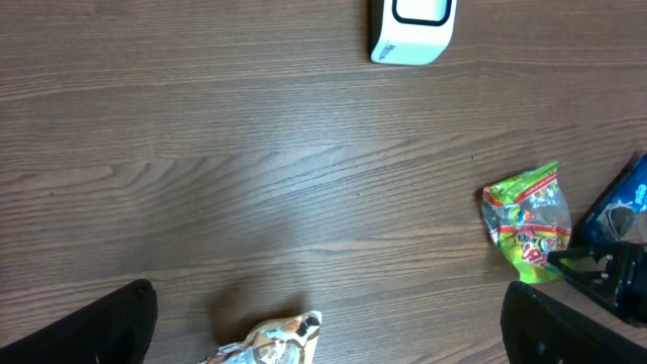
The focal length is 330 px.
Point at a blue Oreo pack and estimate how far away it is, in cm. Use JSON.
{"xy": [610, 221], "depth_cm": 46.5}
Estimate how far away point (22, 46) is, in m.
0.36
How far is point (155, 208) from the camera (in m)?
0.38
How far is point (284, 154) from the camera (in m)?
0.41
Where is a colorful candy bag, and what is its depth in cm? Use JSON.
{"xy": [527, 216], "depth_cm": 44.5}
